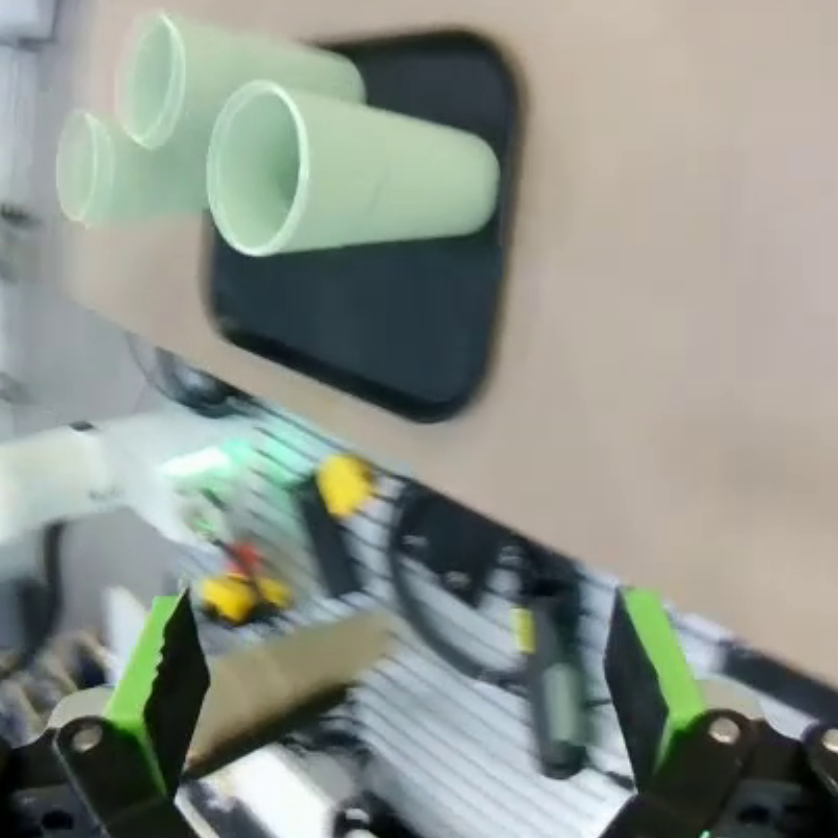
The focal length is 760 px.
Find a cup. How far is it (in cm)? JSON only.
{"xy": [309, 171], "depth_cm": 33.4}
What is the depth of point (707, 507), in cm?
38.2
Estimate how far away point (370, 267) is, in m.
0.545
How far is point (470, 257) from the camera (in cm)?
47.4
